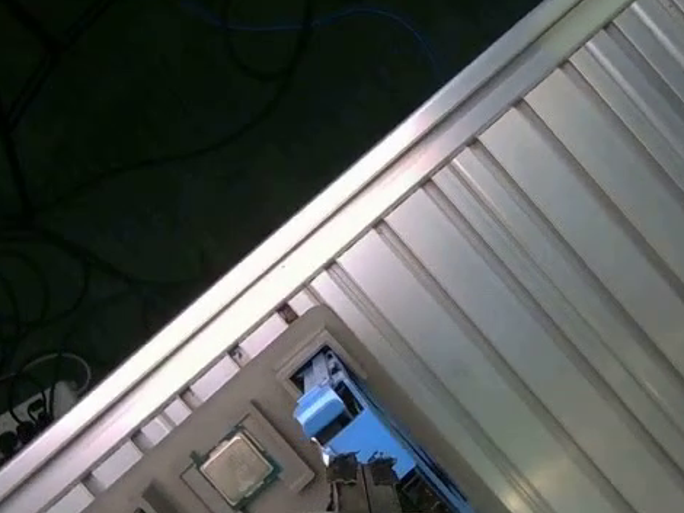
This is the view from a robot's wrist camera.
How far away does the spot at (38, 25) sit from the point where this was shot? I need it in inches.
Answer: Roughly 42.7 in.
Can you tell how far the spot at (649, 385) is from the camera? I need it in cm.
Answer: The spot at (649, 385) sits about 37.0 cm away.
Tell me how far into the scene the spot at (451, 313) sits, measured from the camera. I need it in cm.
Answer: It's 36.5 cm away.
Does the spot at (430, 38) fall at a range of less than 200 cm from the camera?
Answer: Yep.
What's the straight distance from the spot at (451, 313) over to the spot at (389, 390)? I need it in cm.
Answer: It's about 6.2 cm.
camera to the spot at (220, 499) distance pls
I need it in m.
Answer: I'd say 0.330 m.
